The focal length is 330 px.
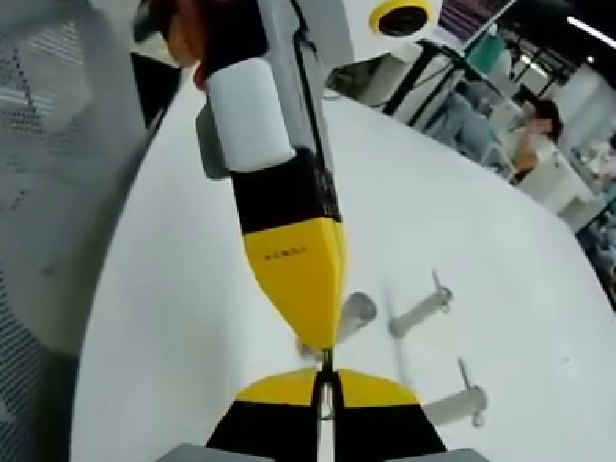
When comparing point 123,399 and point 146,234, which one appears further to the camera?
point 146,234

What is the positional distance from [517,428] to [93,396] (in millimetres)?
370

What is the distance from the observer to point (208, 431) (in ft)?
0.52

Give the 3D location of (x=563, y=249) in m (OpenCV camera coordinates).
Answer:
(0.671, 0.052, 0.689)

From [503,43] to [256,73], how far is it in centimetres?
198.1

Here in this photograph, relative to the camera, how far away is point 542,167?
2.88 m

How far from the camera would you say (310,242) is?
97mm

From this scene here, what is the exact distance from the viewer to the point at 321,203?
0.10 meters

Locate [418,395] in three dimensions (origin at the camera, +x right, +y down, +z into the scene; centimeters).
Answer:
(8.8, 13.3, 23.5)

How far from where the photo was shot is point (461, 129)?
6.443 ft

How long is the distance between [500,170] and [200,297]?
2316 millimetres

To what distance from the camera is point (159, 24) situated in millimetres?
127

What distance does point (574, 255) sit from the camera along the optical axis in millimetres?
729

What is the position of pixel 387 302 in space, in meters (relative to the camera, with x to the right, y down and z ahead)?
(0.070, 0.064, 0.287)

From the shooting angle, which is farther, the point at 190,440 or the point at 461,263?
the point at 461,263

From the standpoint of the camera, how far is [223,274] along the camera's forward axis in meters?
0.23

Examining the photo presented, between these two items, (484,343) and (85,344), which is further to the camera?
(484,343)

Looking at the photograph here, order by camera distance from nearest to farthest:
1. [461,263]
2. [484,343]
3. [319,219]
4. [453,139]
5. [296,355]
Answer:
[319,219], [296,355], [484,343], [461,263], [453,139]

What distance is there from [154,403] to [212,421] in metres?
0.04

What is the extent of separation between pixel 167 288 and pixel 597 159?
5080 mm

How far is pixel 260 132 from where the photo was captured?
0.09 metres

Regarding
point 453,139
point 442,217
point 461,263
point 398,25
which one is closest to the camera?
point 398,25

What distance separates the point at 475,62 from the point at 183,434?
6.645 ft
